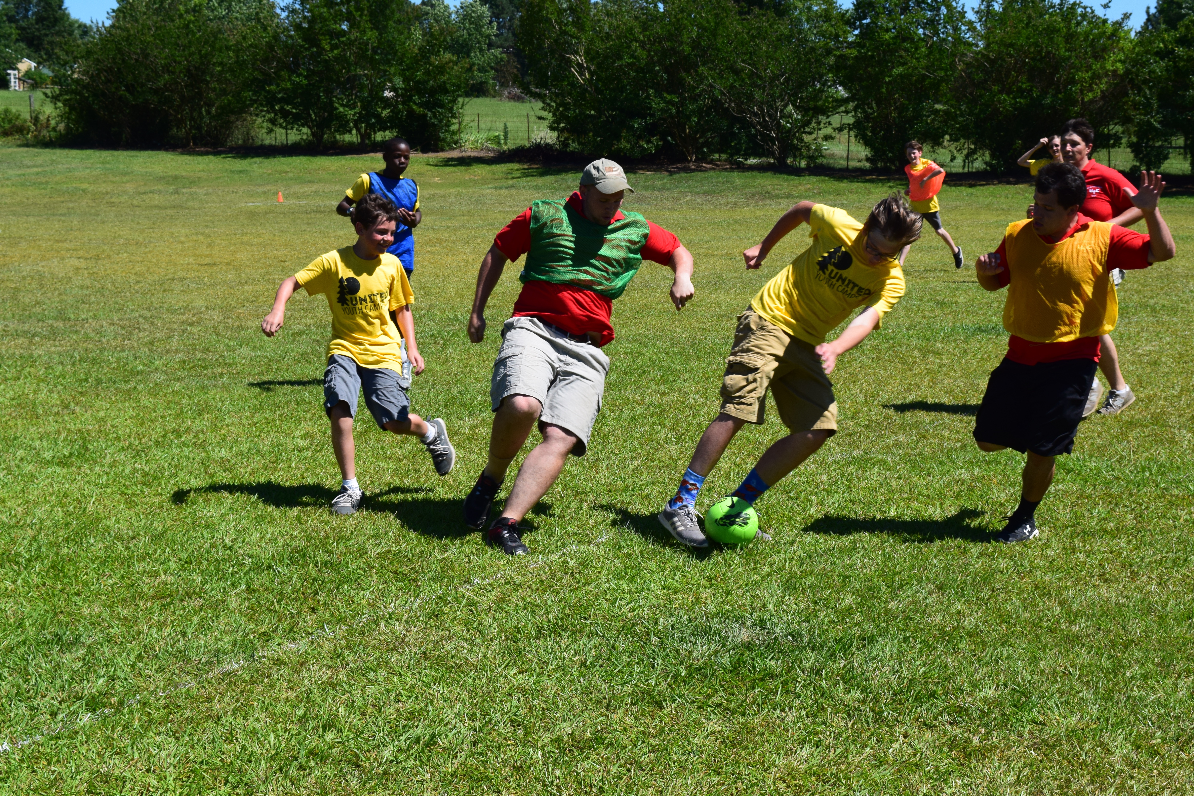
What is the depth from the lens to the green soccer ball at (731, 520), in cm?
503.1
